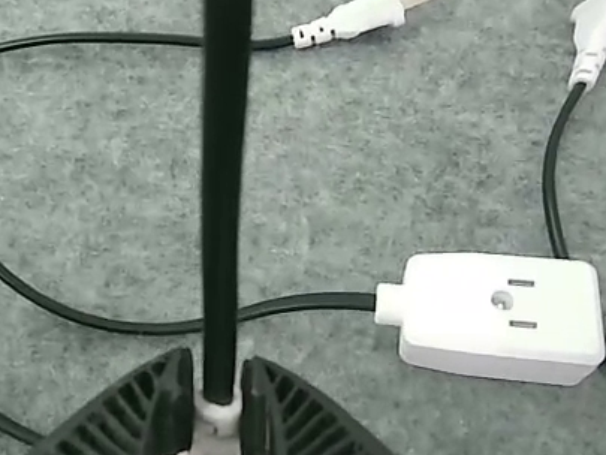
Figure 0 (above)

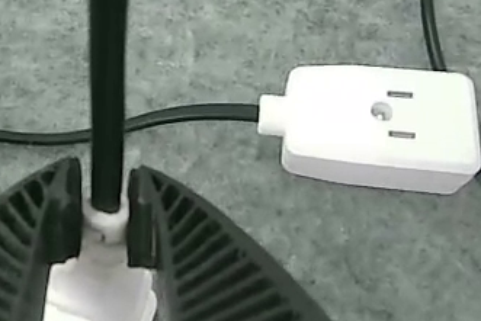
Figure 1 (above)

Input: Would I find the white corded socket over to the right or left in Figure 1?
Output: right
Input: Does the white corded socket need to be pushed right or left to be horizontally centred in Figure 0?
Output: left
